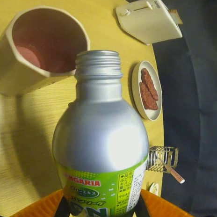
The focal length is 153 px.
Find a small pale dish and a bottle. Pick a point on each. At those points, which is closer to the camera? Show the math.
Small pale dish: pixel (139, 97), depth ≈ 40.1 cm
Bottle: pixel (101, 143), depth ≈ 7.6 cm
Compare the depths: 7.6 < 40.1
Closer: bottle
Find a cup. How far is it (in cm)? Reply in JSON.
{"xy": [38, 50], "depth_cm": 18.5}
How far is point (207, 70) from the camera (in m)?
0.552
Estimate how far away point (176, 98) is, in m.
0.678
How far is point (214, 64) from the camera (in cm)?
52.0
